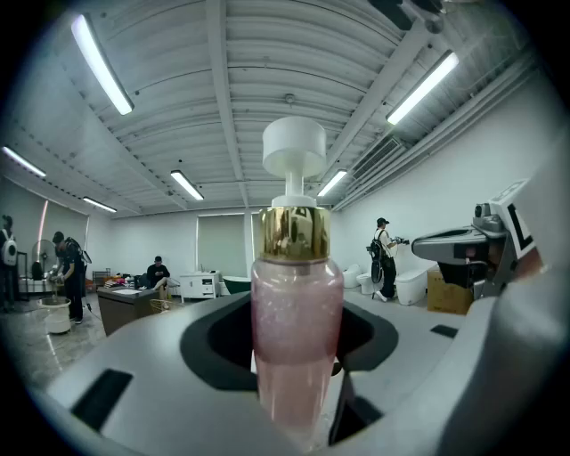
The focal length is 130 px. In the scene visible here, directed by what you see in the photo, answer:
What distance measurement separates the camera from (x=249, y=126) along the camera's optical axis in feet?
5.20

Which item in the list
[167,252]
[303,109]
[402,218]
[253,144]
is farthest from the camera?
[167,252]

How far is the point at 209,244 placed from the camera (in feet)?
12.00

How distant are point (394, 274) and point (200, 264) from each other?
4710 millimetres

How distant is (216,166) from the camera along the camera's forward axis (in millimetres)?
2255

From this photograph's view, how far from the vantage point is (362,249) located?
363.2cm

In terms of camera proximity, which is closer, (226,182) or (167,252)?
(226,182)

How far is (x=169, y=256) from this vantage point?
10.598 feet

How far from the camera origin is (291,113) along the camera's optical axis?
4.720ft

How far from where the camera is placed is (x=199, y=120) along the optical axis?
1.28 meters

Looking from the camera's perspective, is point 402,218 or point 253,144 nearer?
point 253,144

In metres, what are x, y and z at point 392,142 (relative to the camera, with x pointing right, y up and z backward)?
(1.720, 1.378, -1.657)

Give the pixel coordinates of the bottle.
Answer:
[297, 329]

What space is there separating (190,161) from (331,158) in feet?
8.29

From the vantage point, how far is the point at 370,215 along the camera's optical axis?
3.31m

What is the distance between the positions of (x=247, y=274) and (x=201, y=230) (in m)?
1.94

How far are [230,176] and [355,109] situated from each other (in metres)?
2.58

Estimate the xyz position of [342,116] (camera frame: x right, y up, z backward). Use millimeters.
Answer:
(756, 1523, -1464)
